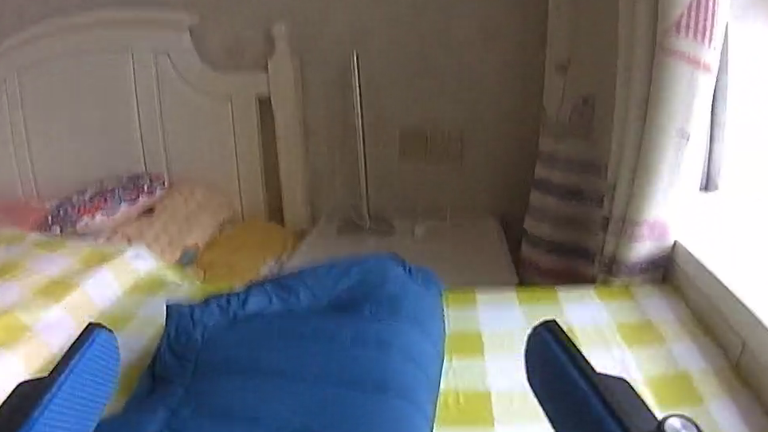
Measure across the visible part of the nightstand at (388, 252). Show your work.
Physical size ≈ 51.4 cm
Opposite edges: (294, 253), (508, 252)
Apparent size = √((508 − 294)² + (253 − 252)²) = 214 px
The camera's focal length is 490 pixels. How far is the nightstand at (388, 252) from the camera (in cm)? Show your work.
Distance from the camera = focal length × physical size ÷ apparent size = 490 × 51.4 ÷ 214 = 117.7 cm
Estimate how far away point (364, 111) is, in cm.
132.1
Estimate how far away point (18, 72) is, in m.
1.51
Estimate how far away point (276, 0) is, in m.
1.29
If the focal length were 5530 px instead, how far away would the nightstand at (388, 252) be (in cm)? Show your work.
Distance from the camera = focal length × physical size ÷ apparent size = 5530 × 51.4 ÷ 214 = 1328.2 cm
